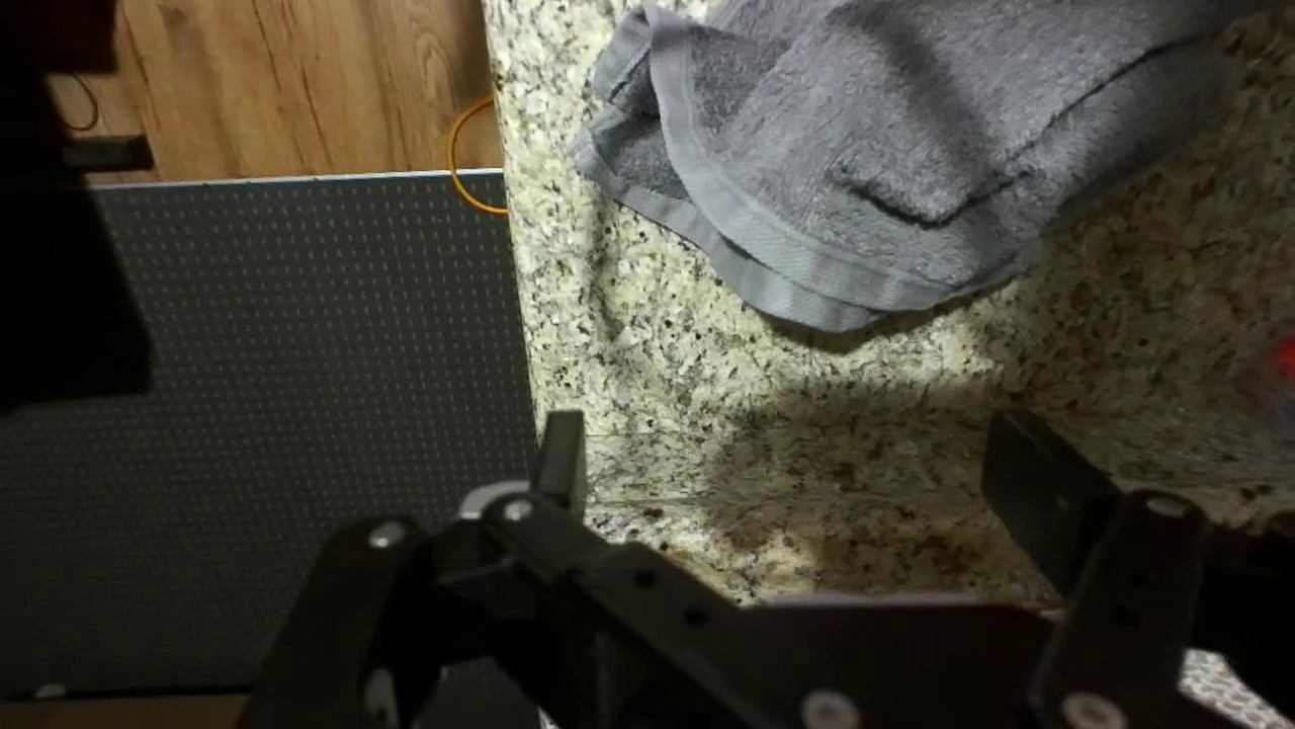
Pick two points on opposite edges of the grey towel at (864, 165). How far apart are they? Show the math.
Actual span ≈ 26.7 cm
Endpoints: (578, 165), (1142, 165)
Span in the image = 1142 - 578 = 564 px
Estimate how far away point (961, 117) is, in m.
0.28
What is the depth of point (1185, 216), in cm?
44.6
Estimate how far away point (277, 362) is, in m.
1.42
